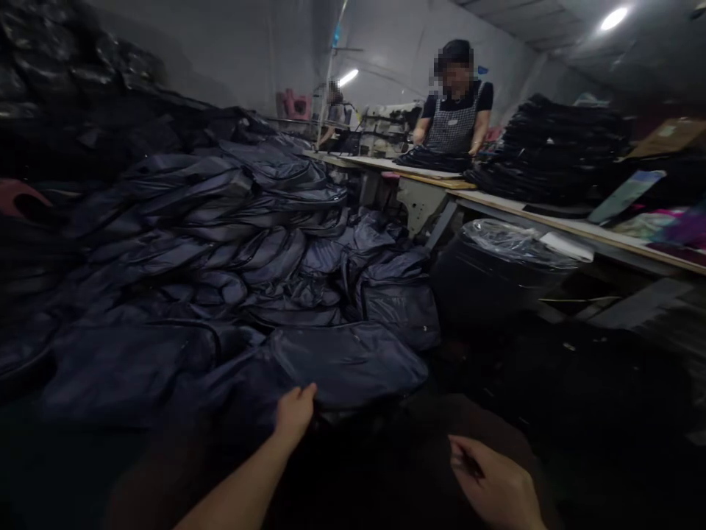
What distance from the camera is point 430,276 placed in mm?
1099

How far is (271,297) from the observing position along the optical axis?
98.8cm

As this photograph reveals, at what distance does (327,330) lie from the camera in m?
0.762

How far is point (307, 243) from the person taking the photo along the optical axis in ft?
3.863

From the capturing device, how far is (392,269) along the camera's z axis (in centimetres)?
107.7

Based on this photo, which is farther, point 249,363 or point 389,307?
point 389,307

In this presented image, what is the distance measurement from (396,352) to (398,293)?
14.72 inches

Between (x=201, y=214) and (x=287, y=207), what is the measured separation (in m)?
0.362

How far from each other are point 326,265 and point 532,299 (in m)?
0.826

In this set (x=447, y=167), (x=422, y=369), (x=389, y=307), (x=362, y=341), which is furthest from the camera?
(x=447, y=167)

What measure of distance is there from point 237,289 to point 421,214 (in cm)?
102.0

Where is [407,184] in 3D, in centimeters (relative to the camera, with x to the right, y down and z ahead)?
(28.6, -56.0, 124.6)

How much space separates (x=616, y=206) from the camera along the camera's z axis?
0.736m

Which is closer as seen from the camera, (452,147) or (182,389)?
(182,389)

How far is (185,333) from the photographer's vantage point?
744 mm

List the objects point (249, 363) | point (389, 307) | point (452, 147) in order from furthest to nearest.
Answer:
point (452, 147) → point (389, 307) → point (249, 363)

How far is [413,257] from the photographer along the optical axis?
3.735 ft

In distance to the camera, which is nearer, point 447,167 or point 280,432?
point 280,432

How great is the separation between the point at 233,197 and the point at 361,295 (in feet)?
2.566

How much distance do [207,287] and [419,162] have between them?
135.1 centimetres

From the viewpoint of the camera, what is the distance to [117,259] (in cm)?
103.8

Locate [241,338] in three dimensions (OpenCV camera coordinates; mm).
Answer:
(-379, 329, 774)

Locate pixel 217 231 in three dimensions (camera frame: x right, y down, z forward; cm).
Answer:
(-59.0, -19.4, 99.4)
